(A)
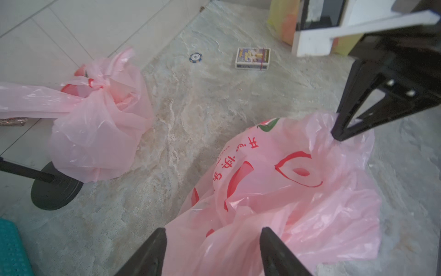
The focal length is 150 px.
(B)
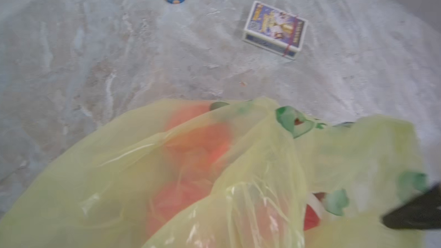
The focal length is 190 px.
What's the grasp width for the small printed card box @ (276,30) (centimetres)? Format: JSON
{"value_cm": 9.1}

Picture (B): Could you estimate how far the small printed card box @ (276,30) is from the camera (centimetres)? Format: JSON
{"value_cm": 28.6}

